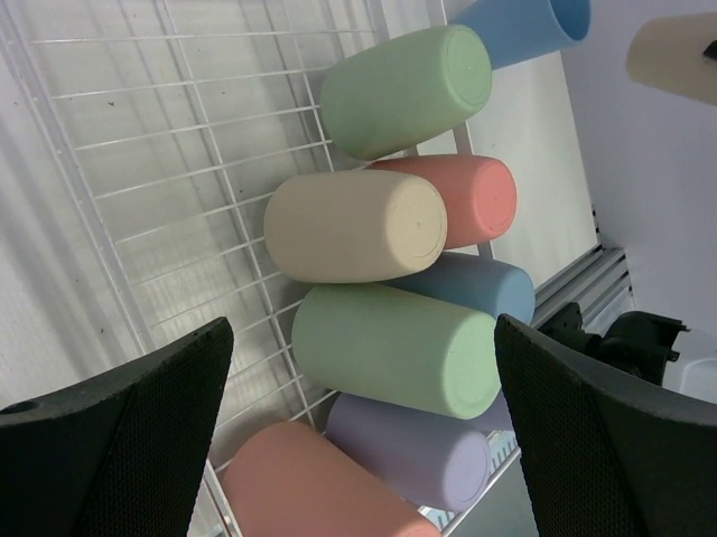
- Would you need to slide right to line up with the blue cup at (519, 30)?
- Yes
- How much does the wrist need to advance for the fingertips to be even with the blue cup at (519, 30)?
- About 13.2 inches
